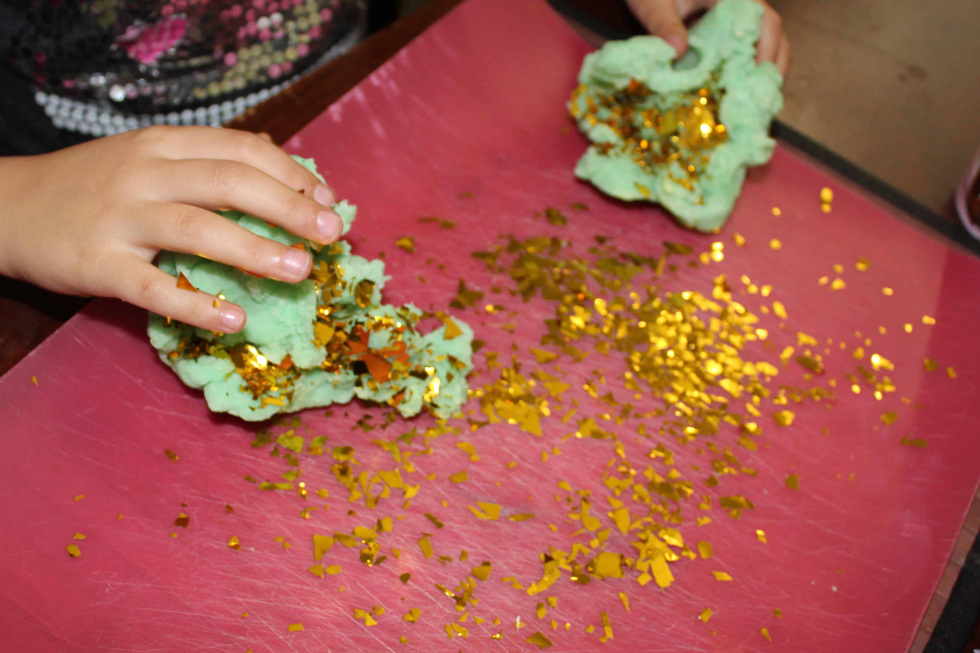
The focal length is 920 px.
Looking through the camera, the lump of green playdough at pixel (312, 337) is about 0.282 m away.
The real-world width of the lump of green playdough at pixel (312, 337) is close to 0.075 m.
